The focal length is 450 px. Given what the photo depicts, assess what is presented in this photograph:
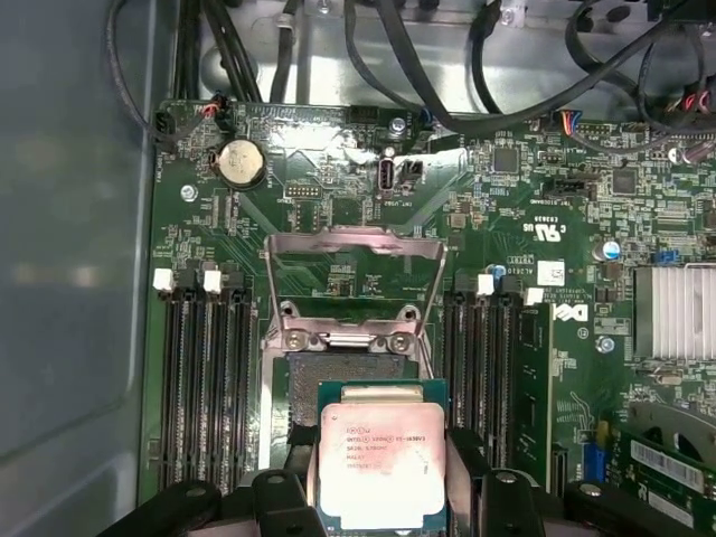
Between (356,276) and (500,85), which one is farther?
(500,85)

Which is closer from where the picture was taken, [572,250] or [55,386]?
[55,386]

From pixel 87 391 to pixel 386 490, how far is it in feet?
0.367

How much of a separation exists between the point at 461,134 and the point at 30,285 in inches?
7.11

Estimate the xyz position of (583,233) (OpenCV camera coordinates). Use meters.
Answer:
(0.108, -0.020, 0.210)

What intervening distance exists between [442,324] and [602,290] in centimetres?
7.8

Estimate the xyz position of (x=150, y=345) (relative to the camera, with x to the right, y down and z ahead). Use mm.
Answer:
(-92, 31, 196)

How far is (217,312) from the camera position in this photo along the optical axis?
0.197 m

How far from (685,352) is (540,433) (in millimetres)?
83

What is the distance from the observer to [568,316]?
208 millimetres

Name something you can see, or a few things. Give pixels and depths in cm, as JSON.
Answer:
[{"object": "socket", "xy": [348, 370], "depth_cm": 19.7}, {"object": "green motherboard", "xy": [503, 214], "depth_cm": 20.9}, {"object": "round coin battery", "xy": [237, 162], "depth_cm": 19.8}, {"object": "cpu", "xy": [383, 463], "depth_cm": 15.1}]

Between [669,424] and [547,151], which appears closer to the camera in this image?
[669,424]

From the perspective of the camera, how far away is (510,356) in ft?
0.662

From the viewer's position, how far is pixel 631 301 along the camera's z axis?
0.209 metres

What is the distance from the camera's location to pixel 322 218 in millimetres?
205

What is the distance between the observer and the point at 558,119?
196 millimetres

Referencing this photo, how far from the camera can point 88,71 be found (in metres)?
0.149

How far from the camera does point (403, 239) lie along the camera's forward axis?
0.206m
